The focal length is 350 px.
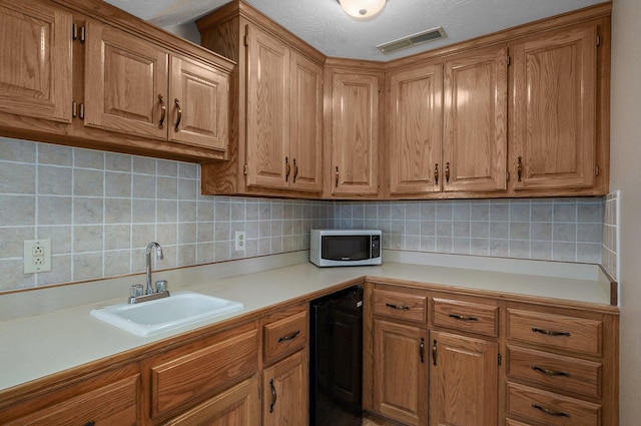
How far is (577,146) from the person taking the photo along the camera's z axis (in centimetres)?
176

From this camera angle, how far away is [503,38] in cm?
193

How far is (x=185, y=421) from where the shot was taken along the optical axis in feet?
3.68

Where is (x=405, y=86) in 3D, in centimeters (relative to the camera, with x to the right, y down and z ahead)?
(56, -83, 226)

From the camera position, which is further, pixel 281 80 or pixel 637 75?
pixel 281 80

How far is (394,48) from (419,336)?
171 cm

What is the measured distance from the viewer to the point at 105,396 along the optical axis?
93 cm

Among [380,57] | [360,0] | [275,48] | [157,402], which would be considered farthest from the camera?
[380,57]

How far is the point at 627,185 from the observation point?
4.02 ft

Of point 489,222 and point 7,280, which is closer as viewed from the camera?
point 7,280

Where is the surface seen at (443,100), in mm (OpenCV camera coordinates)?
(758, -693, 2131)

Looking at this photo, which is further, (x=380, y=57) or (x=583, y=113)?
(x=380, y=57)

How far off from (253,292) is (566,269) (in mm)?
1836

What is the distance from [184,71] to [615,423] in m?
2.38

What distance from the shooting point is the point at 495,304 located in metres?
1.73

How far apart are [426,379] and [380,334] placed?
0.34 meters

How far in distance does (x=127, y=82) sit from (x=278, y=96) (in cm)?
80

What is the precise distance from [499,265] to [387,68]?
150cm

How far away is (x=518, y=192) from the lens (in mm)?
1913

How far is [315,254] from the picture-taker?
2457 mm

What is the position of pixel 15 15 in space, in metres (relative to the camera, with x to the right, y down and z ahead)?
(-0.92, -0.59, 1.04)

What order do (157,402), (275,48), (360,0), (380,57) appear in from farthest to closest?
(380,57)
(275,48)
(360,0)
(157,402)

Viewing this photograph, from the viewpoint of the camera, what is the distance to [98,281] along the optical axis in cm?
146
